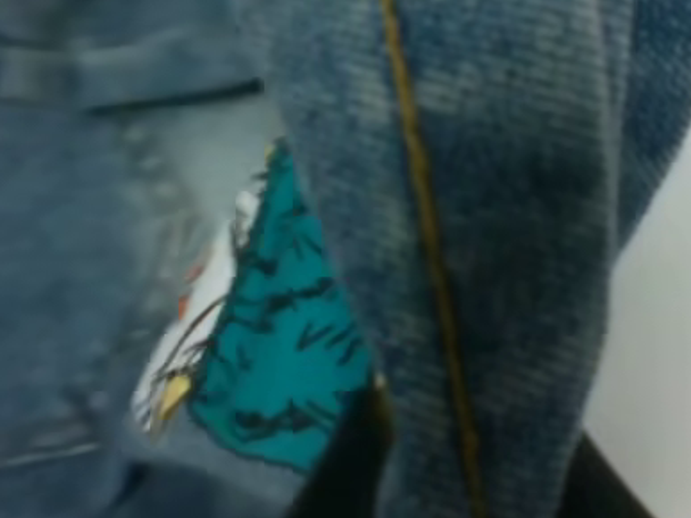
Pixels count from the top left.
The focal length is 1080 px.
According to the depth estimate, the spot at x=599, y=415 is 14 inches from the camera.
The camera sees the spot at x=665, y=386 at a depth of 15 inches.
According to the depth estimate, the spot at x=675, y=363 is 15 inches from the camera.
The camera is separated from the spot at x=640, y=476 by 15 inches.
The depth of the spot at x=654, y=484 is 15 inches.
